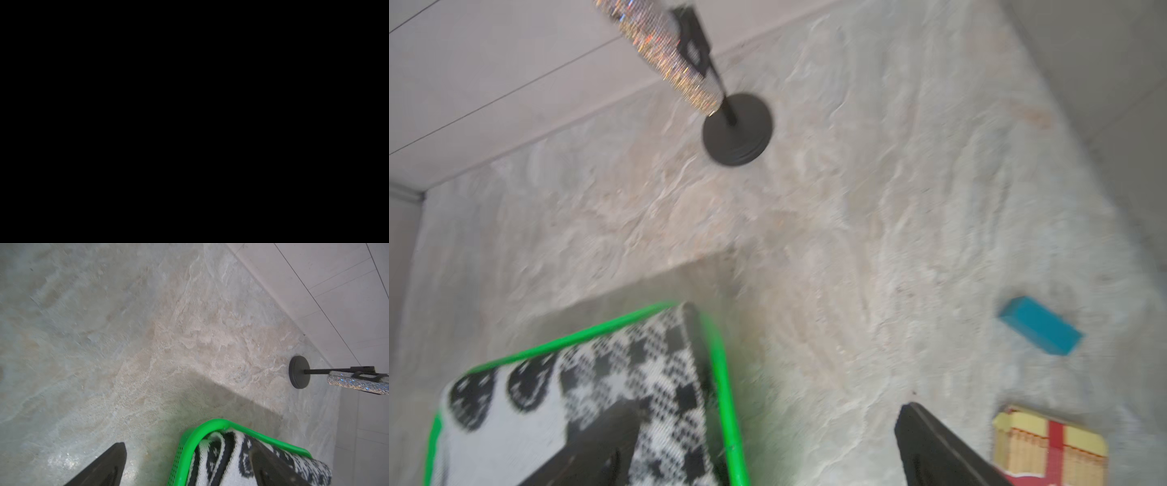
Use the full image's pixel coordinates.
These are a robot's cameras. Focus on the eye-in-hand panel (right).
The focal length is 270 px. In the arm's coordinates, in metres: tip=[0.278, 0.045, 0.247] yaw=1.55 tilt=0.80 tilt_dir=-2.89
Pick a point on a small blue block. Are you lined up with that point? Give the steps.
Small blue block: at (1039, 330)
Where the gripper would land if lowered vertically: (827, 360)
Offset right in the picture: about 0.201 m
Offset up in the picture: about 0.030 m
Picture right, in the arm's axes = (cos(yaw), sin(yaw)) = (cos(1.55), sin(1.55)) = (0.021, 1.000)
Picture up, in the arm's axes = (-sin(yaw), cos(yaw)) = (-1.000, 0.021)
Move = offset right * picture right + offset up * picture up = 0.201 * (0.021, 1.000) + 0.030 * (-1.000, 0.021) = (-0.026, 0.202) m
New position = tip + move = (0.278, 0.045) + (-0.026, 0.202) = (0.252, 0.247) m
Length of the move = sqrt((-0.026)^2 + 0.202^2) = 0.204 m
Lined up (within 0.02 m)? 0.204 >= 0.02, so no
